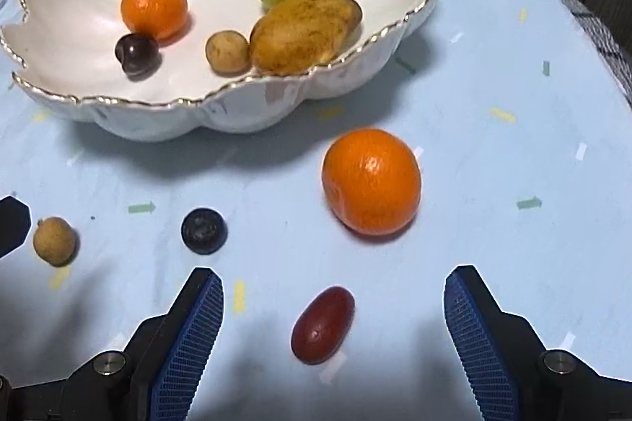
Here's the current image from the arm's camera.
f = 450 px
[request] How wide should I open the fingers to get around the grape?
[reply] approx. 19 millimeters
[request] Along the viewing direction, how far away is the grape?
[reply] approx. 158 millimeters
